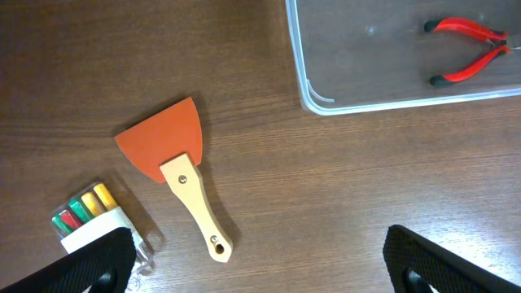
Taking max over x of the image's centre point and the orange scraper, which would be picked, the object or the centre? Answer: The centre.
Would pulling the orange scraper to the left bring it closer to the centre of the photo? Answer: No.
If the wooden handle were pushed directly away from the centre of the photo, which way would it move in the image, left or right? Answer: Left.
